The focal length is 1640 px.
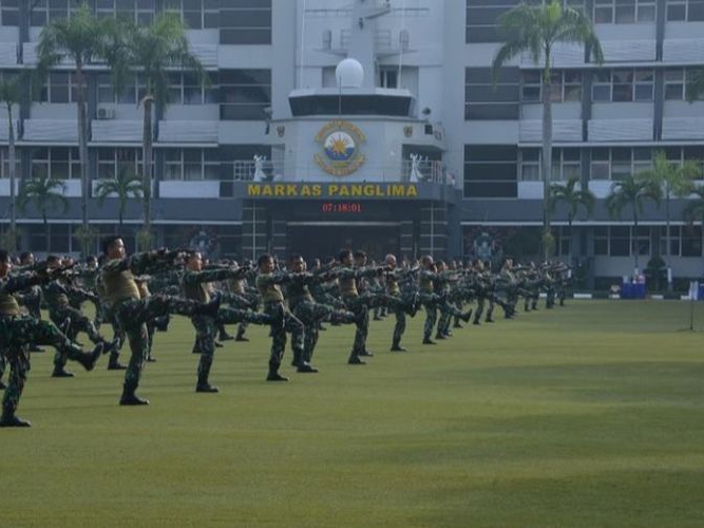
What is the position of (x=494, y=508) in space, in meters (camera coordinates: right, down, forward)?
(1.18, 2.03, 13.60)

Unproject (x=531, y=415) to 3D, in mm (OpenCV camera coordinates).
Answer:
(2346, 1980, 21426)

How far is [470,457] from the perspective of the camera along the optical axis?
1684 centimetres

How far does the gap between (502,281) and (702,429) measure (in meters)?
40.7

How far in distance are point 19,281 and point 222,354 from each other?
17.4 meters

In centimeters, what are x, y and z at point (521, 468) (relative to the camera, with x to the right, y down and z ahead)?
(166, 200, 1602)

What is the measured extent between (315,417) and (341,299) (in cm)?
1354

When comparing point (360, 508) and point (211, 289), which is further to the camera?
point (211, 289)

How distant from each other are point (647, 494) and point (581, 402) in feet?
30.1

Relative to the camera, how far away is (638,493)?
14.4m

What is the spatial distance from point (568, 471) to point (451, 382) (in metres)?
11.7

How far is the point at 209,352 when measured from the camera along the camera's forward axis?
2479cm

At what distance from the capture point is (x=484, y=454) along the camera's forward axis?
56.2 feet

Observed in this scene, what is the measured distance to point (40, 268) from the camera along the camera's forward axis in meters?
19.3

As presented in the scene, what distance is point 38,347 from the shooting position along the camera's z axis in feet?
123

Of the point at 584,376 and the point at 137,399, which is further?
the point at 584,376

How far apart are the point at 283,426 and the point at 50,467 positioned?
4447mm

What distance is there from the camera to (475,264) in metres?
57.5

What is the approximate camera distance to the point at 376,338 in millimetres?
43654

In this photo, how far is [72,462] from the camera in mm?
16357

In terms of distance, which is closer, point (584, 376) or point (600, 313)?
point (584, 376)

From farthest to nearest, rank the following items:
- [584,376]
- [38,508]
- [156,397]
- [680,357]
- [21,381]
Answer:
[680,357] > [584,376] > [156,397] > [21,381] > [38,508]

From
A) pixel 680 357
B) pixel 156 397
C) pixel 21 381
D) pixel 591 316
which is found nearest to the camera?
pixel 21 381
